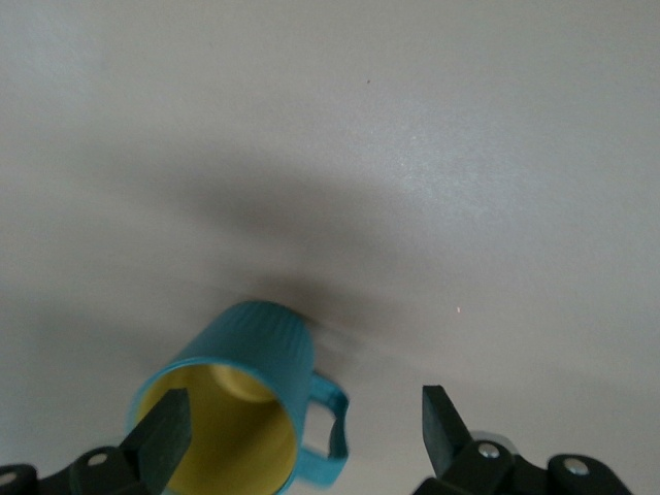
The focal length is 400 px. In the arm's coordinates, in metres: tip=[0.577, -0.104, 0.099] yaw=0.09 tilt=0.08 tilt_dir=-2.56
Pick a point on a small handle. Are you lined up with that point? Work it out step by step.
Small handle: pixel (332, 425)
Where the gripper would land: (326, 313)
Offset right in the picture: about 0.004 m
Offset up in the picture: about -0.083 m
Picture right, in the arm's axes = (cos(yaw), sin(yaw)) = (cos(0.09), sin(0.09)) = (0.996, 0.090)
Picture up, in the arm's axes = (-sin(yaw), cos(yaw)) = (-0.090, 0.996)
Move = offset right * picture right + offset up * picture up = 0.004 * (0.996, 0.090) + (-0.083) * (-0.090, 0.996) = (0.011, -0.082) m
Target = tip + move = (0.577, -0.104) + (0.011, -0.082) = (0.588, -0.186) m
Length of the move = sqrt(0.011^2 + (-0.082)^2) = 0.083 m
Lined up (within 0.02 m)? 0.083 >= 0.02, so no
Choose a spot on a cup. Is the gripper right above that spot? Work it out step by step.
Cup: pixel (258, 347)
Where the gripper would land: (326, 313)
Offset right in the picture: about -0.031 m
Offset up in the picture: about 0.001 m
Picture right, in the arm's axes = (cos(yaw), sin(yaw)) = (cos(0.09), sin(0.09)) = (0.996, 0.090)
Picture up, in the arm's axes = (-sin(yaw), cos(yaw)) = (-0.090, 0.996)
Move = offset right * picture right + offset up * picture up = -0.031 * (0.996, 0.090) + 0.001 * (-0.090, 0.996) = (-0.031, -0.002) m
Target = tip + move = (0.577, -0.104) + (-0.031, -0.002) = (0.546, -0.106) m
Length of the move = sqrt((-0.031)^2 + (-0.002)^2) = 0.031 m
Lined up (within 0.02 m)? 0.031 >= 0.02, so no
